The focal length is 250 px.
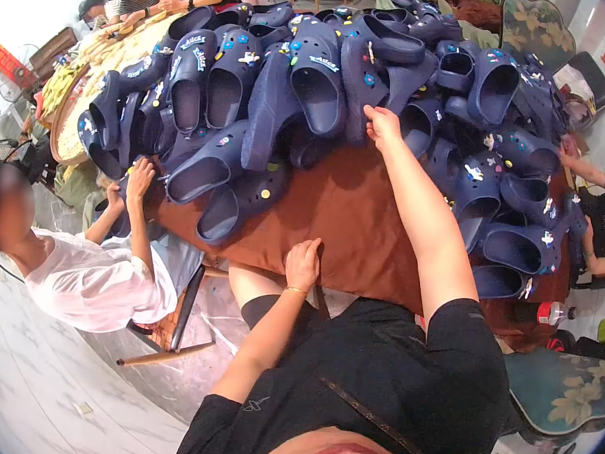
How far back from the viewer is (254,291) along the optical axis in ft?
2.166

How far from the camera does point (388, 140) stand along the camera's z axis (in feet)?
1.380

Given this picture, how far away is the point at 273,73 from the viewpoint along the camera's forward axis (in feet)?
1.477

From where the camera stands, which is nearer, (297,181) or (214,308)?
(297,181)

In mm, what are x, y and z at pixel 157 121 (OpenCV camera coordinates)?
(-470, -340, 641)

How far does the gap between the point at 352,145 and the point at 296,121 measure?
157 millimetres

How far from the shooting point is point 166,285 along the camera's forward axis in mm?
741

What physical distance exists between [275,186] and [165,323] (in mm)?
682

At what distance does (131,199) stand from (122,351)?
52.94 inches

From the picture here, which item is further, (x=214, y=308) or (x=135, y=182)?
(x=214, y=308)

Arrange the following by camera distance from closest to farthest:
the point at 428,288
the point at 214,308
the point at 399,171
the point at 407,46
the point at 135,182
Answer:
1. the point at 428,288
2. the point at 399,171
3. the point at 407,46
4. the point at 135,182
5. the point at 214,308

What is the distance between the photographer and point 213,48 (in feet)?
1.486

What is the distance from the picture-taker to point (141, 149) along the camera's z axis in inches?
26.01

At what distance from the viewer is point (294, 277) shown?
0.565 m

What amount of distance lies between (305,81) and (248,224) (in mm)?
380

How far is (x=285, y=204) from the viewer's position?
61.1cm

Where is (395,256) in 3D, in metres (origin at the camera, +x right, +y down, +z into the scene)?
(0.230, 0.074, 0.575)

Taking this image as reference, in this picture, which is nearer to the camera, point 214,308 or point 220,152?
point 220,152

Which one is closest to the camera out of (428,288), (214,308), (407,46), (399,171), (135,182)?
(428,288)

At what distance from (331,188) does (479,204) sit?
0.395m

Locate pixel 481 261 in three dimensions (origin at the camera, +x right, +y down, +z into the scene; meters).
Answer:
(0.454, 0.093, 0.500)

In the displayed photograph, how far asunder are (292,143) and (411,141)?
1.036 ft

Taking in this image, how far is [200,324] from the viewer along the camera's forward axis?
1202 millimetres
